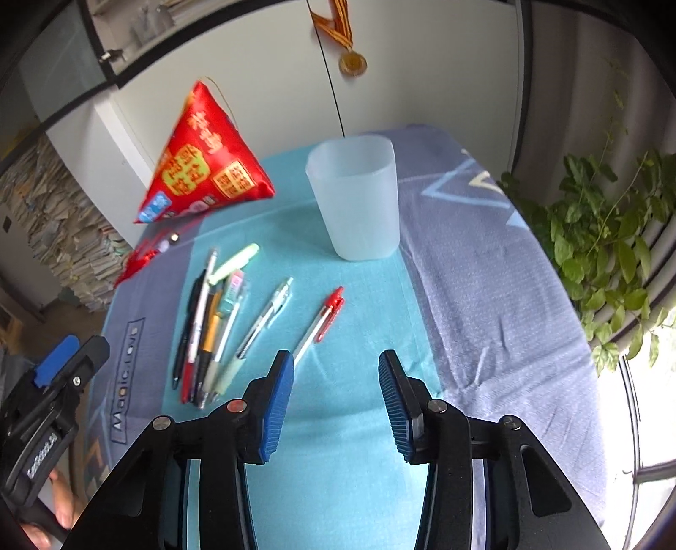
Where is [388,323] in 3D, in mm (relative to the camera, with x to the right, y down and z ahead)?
(42, 28, 203)

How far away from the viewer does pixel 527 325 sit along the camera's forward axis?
170 millimetres

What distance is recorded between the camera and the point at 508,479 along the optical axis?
0.144ft

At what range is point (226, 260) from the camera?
11.19 inches

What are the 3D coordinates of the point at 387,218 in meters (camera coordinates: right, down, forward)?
(0.042, -0.057, 0.200)

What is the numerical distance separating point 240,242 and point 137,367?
0.198 meters

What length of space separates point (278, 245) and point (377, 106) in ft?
1.594

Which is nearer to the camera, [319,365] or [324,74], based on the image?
[319,365]

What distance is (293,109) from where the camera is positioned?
504 mm

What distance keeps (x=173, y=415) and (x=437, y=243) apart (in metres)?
0.301

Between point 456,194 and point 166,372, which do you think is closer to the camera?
point 166,372

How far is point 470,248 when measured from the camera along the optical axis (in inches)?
8.80

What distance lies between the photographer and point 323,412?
0.568ft

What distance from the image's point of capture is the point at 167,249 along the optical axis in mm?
334

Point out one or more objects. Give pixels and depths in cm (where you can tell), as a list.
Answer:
- leafy plant [612, 228]
- red pyramid-shaped bag [203, 160]: 27.0 cm
- clear pen [265, 315]
- hanging medal [352, 63]
- empty frosted cup [355, 198]: 17.9 cm
- red pen [320, 315]: 21.5 cm

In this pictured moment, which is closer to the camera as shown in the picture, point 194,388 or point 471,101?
point 194,388

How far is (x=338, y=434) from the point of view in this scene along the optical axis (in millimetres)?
162

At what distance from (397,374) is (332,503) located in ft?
0.399
